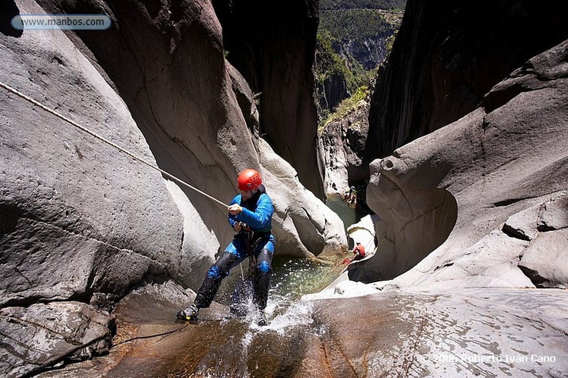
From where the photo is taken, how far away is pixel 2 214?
7.92 feet

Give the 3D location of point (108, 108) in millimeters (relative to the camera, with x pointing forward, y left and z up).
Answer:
(4391, 2406, 1106)

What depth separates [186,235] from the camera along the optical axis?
5.25 metres

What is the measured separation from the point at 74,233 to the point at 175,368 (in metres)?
1.62

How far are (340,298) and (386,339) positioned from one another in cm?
147

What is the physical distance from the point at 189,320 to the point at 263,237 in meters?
1.32

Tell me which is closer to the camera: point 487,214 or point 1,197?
point 1,197

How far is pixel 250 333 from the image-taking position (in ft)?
9.29

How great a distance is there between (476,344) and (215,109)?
241 inches

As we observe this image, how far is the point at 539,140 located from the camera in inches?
196

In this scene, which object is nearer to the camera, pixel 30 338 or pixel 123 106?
pixel 30 338

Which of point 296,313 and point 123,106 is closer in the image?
point 296,313

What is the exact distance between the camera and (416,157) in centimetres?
636

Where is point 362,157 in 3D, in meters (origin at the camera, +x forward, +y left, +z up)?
(29.59, -7.25, 2.89)

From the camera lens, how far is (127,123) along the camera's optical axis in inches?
185

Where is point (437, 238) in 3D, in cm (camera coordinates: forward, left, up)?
(622, -298, -95)

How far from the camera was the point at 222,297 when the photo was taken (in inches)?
255

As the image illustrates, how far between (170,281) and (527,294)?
401cm

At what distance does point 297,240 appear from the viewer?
10.3 m

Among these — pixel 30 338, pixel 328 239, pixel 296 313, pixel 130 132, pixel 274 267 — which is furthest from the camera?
pixel 328 239

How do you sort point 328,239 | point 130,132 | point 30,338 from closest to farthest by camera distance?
point 30,338 → point 130,132 → point 328,239

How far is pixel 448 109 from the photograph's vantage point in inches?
461

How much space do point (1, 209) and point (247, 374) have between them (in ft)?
7.20
